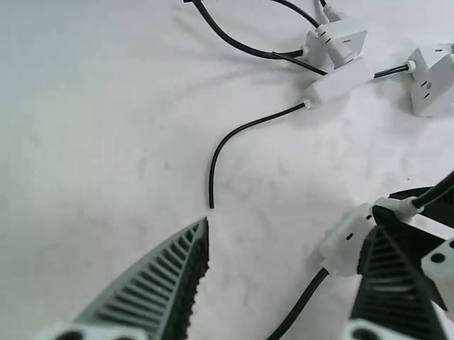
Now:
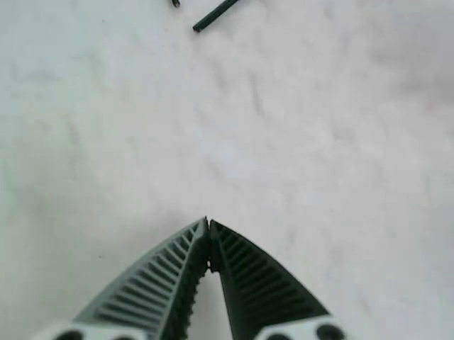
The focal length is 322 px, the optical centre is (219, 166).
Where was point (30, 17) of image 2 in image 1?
[100, 178]
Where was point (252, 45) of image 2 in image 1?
[242, 251]
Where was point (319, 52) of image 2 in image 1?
[282, 270]
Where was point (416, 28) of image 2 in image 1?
[340, 273]
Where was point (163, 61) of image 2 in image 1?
hidden
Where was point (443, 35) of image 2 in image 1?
[355, 282]
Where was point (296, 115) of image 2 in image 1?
[258, 308]
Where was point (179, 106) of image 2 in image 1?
hidden
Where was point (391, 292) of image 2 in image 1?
out of view
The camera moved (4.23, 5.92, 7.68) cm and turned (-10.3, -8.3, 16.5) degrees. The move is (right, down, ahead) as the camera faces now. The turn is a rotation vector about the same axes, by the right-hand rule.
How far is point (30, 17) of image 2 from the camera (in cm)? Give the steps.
Same point in image 1: (100, 178)
Lens distortion: small
Without the rotation = (100, 178) rotated by (10.3, 8.3, -16.5) degrees = (150, 147)
Shift in y = 147 - 17 = 130 px
Pixels from centre = 147 - 166 = -19 px
Depth = (focal length × move down - pixels from centre × move ahead) / shift = (322 × 5.92 - (-19) × 7.68) / 130 = (1906.24 - (-145.92)) / 130 = 2052.16 / 130 = 15.8 cm
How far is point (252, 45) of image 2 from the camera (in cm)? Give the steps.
Same point in image 1: (242, 251)
Lens distortion: small
Without the rotation = (242, 251) rotated by (10.3, 8.3, -16.5) degrees = (303, 177)
Shift in y = 177 - 45 = 132 px
Pixels from centre = 177 - 166 = 11 px
Depth = (focal length × move down - pixels from centre × move ahead) / shift = (322 × 5.92 - 11 × 7.68) / 132 = (1906.24 - 84.48) / 132 = 1821.76 / 132 = 13.8 cm
